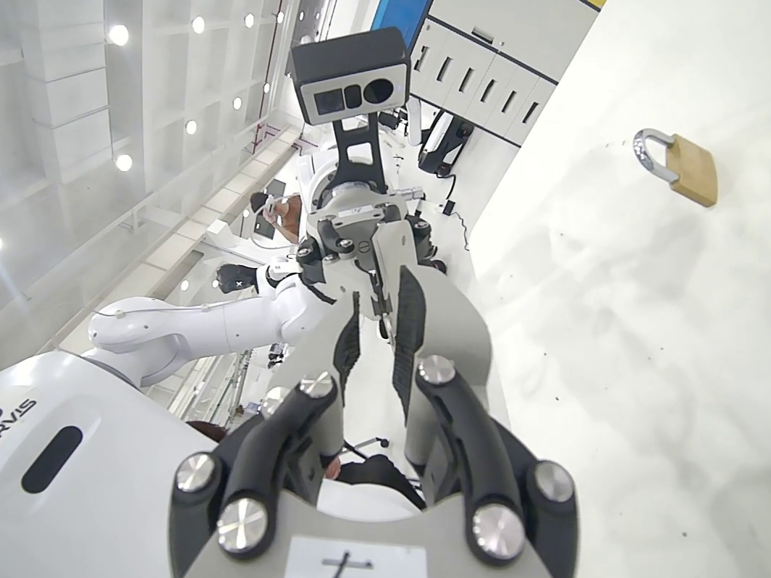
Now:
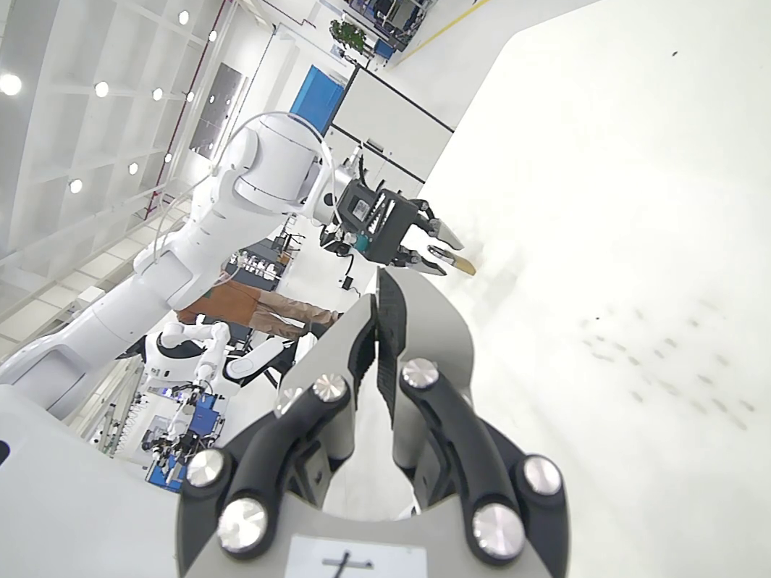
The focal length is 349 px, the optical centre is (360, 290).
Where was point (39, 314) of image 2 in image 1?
[179, 246]
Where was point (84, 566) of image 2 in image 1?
[158, 558]
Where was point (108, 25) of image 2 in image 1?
out of view
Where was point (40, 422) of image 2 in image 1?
[119, 399]
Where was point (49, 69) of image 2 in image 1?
[148, 13]
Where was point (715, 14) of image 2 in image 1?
out of view
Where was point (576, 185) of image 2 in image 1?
out of view
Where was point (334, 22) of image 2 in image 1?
out of view
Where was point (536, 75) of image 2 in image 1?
out of view
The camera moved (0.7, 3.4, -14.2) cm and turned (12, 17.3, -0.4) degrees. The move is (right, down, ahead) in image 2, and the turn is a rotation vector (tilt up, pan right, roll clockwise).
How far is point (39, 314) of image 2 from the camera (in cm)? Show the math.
Same point in image 1: (179, 246)
Lens distortion: too large to triangulate
Estimated depth ≈ 442.5 cm
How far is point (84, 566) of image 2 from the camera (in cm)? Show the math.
Same point in image 1: (158, 558)
Lens distortion: too large to triangulate
Estimated depth ≈ 33.1 cm
